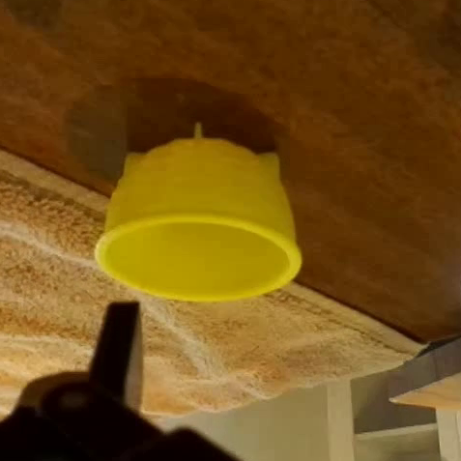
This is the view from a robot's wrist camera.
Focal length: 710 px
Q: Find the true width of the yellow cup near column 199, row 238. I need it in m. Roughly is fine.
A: 0.06 m
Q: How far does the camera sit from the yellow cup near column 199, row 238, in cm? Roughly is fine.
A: 22 cm
